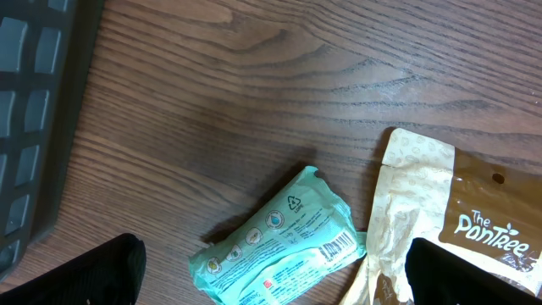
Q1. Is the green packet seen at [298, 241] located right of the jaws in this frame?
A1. Yes

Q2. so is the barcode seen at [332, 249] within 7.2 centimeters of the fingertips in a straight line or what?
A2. No

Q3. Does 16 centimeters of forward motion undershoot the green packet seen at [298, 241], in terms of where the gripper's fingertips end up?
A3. No

